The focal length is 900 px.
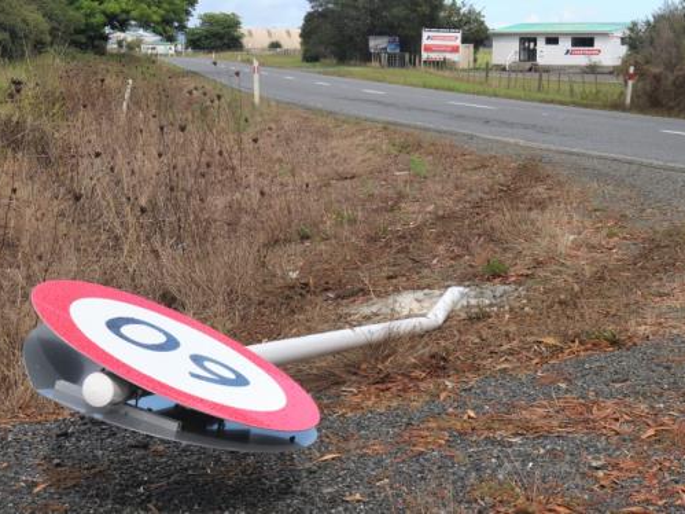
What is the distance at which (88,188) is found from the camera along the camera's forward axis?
7176mm

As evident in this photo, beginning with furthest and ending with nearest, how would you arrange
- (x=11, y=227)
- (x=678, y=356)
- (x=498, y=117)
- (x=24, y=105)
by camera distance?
(x=498, y=117), (x=24, y=105), (x=11, y=227), (x=678, y=356)

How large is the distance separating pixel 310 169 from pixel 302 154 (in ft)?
2.98

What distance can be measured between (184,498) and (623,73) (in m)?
24.7

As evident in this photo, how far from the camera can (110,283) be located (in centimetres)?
597

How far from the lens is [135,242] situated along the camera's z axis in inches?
249

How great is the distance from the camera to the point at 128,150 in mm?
7801

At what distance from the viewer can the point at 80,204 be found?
7181 millimetres

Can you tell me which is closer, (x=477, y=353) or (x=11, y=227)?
(x=477, y=353)

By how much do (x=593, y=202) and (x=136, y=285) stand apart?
4.06 m

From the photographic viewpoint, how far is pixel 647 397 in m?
3.74

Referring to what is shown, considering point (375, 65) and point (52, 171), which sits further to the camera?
point (375, 65)

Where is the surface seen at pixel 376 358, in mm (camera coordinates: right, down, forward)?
(178, 523, 4665)

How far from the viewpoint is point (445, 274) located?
21.4 feet

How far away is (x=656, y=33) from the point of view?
25.1 meters

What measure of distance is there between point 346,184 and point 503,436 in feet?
22.3

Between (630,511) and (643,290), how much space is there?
285 centimetres

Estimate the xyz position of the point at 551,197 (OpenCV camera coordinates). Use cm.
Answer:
(189, -54, 812)

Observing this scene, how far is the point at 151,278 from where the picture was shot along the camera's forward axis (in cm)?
614

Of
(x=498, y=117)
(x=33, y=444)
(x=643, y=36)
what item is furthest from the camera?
(x=643, y=36)

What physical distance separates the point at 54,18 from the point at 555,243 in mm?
15056

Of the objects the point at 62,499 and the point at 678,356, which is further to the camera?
the point at 678,356

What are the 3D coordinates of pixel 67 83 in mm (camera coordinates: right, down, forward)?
(-3183, -2014, 10513)
